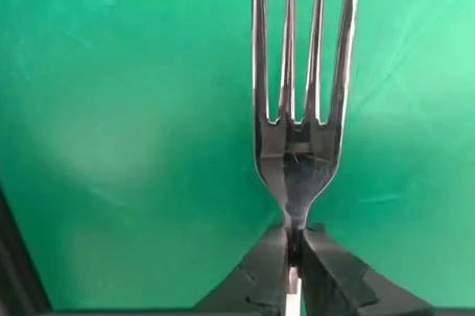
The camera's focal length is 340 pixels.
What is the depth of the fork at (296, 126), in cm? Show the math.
True size ≈ 2.7 cm
Edges: (254, 126), (342, 126)
Size in the image = 342 - 254 = 88 px
Depth = focal length × true size / size in the image = 340 × 2.7 / 88 = 10.4 cm
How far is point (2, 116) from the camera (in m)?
0.13
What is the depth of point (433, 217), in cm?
13.5
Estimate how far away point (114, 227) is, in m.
0.14
